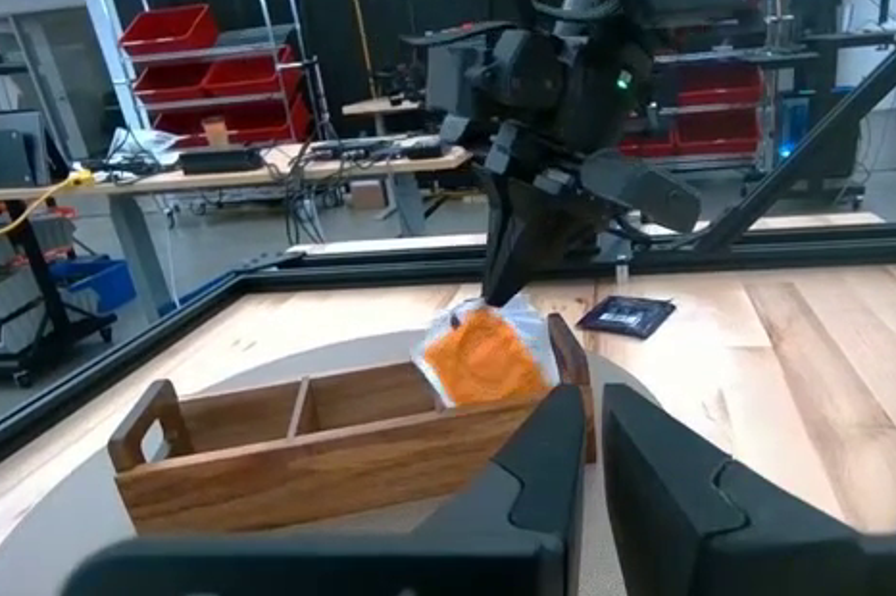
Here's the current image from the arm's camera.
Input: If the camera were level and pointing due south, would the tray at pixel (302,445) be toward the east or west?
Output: east
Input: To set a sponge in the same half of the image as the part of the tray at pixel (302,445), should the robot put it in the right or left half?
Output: left
